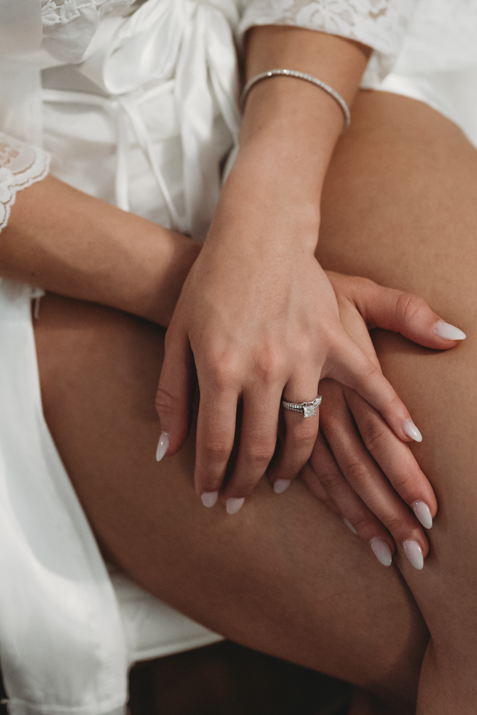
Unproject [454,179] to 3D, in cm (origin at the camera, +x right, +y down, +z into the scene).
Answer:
(18, -15, 79)

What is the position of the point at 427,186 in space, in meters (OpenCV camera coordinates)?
(0.15, -0.14, 0.77)

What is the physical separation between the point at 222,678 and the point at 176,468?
70cm

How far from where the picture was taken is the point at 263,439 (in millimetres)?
692

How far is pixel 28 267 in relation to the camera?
0.76 meters

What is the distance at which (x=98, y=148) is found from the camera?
0.82 m

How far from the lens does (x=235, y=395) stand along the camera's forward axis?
69 centimetres

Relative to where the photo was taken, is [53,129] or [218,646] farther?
[218,646]

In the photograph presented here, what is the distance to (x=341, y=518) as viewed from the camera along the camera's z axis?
732mm

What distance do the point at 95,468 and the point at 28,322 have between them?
0.45 ft

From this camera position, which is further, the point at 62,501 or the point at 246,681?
the point at 246,681

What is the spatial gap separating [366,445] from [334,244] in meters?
0.17

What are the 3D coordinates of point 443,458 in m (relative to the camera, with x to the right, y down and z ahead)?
(0.14, 0.07, 0.68)

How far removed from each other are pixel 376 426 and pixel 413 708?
236mm

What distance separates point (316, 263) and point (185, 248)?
0.37ft

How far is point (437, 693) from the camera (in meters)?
0.69

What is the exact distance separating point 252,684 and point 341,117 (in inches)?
33.2

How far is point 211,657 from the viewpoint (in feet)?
4.46

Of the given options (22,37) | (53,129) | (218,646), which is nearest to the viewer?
(22,37)

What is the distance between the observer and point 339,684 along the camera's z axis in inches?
53.8

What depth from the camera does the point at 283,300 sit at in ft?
2.28

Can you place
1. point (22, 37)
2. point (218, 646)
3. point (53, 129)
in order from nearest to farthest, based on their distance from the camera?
point (22, 37) → point (53, 129) → point (218, 646)

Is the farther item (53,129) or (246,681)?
(246,681)
